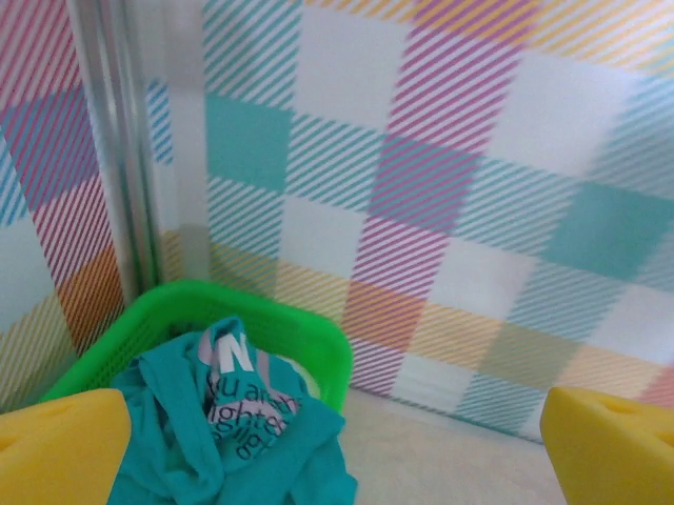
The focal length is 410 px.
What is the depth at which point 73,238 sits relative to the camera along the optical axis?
1.297 feet

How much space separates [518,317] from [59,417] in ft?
1.473

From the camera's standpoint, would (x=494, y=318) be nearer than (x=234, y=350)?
No

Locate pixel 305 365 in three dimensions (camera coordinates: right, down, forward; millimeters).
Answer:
(-30, 133, 492)

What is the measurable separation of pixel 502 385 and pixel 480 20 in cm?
40.6

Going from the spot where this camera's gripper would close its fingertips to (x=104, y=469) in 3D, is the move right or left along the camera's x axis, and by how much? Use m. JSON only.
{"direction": "left", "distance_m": 0.048}

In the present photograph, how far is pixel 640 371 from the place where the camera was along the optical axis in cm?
44.6

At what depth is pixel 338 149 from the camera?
38.7 centimetres

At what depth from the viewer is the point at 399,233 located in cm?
42.2

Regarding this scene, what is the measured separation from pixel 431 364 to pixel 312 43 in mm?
385

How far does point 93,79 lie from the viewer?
0.365 m

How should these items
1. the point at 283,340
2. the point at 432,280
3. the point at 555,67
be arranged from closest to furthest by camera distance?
the point at 555,67, the point at 432,280, the point at 283,340

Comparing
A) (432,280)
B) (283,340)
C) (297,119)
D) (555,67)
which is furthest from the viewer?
(283,340)

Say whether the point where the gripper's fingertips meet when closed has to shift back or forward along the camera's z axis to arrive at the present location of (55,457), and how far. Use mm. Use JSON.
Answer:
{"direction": "back", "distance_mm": 23}

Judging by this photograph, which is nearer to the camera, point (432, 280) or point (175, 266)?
point (432, 280)

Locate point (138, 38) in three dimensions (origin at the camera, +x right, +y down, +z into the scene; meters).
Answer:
(-0.175, -0.196, 0.371)

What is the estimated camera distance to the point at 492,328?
462 mm

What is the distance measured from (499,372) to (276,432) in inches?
12.14

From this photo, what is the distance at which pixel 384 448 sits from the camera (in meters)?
0.474

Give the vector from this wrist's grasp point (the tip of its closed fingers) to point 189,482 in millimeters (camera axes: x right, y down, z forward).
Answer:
(-95, 117, 179)

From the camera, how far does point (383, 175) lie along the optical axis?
0.391m

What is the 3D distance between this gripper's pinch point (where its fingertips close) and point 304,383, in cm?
31.5

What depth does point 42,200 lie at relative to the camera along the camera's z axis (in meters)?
0.351

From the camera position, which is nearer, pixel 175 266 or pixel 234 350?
pixel 234 350

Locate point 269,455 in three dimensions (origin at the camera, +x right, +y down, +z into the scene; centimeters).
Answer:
(-4.5, 14.7, 30.0)

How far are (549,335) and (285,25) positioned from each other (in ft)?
1.331

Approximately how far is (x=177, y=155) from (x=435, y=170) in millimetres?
265
